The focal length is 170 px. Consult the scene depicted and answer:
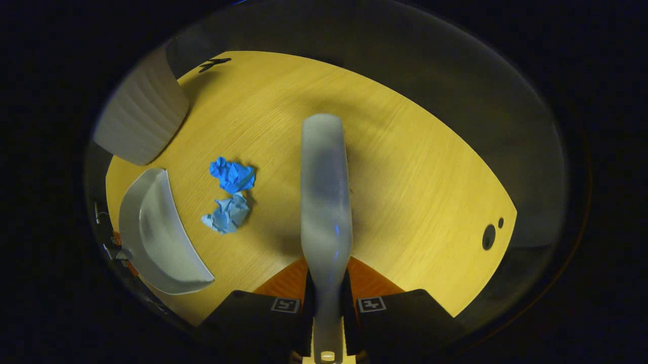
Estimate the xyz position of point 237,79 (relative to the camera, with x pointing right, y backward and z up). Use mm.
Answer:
(-217, -271, 299)

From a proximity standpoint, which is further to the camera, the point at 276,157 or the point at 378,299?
the point at 276,157

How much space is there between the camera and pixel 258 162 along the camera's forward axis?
223 millimetres

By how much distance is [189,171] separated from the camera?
0.215 m

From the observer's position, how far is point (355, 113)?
0.849ft

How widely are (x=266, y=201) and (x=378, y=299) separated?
0.189m

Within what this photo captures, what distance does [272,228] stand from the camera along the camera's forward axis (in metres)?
0.202

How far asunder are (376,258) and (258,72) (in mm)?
503

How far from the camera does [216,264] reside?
7.11 inches

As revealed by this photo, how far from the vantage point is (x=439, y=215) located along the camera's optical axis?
8.78 inches

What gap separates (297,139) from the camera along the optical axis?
9.35 inches

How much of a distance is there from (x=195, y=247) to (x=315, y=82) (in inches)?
16.46

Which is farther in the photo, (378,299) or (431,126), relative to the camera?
(431,126)

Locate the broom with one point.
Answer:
(324,192)

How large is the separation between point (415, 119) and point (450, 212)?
214 mm

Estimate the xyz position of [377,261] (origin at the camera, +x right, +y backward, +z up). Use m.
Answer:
(0.075, -0.199, -0.122)

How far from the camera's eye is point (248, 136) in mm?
231
